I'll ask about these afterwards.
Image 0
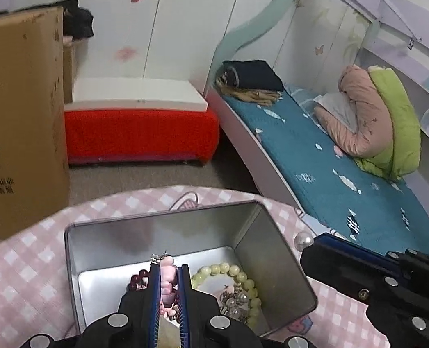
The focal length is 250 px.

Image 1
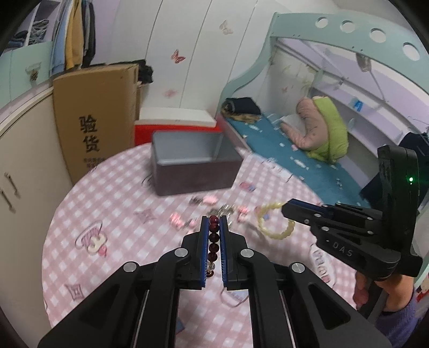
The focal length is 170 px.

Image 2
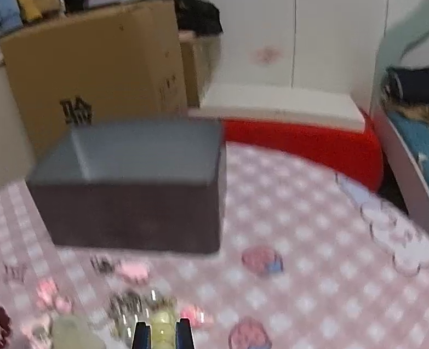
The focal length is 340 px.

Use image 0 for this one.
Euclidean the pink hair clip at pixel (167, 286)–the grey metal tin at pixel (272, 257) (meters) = 0.102
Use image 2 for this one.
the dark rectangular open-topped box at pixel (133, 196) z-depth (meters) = 0.223
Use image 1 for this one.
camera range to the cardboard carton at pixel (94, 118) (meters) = 0.624
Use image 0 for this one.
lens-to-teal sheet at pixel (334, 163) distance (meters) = 1.143
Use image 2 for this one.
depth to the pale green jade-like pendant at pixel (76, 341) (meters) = 0.181
